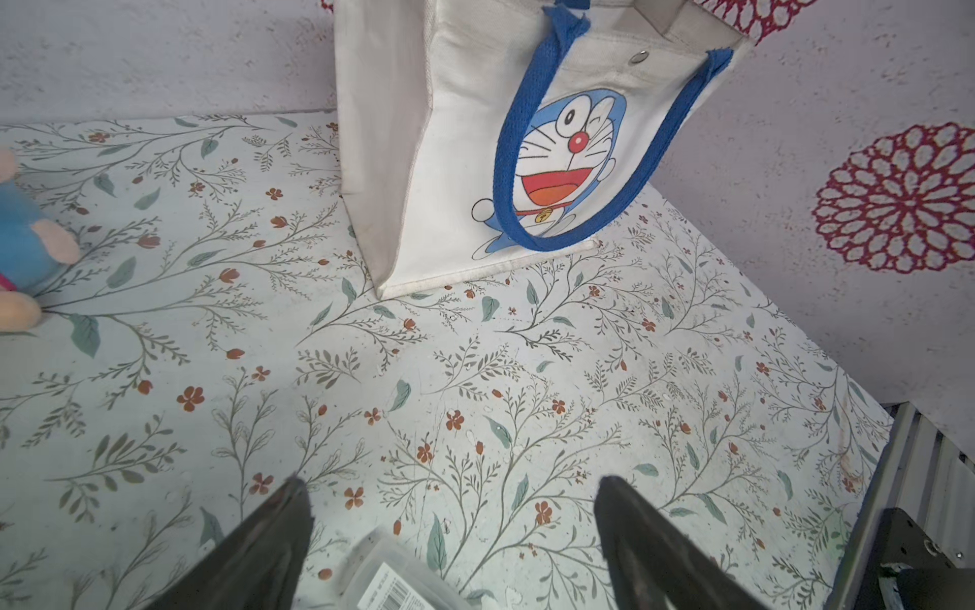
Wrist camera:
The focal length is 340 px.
Question: Put a dot at the midpoint of the blue strap handle at pixel (570, 26) and the paper barcode label at pixel (391, 587): is the paper barcode label at pixel (391, 587) to the dot's right or left?
a) right
b) left
Answer: b

Question: For someone standing across from the camera and looking straight back at it, is the blue strap handle at pixel (570, 26) to the right or left of the paper barcode label at pixel (391, 587)?
a) left
b) right
Answer: a

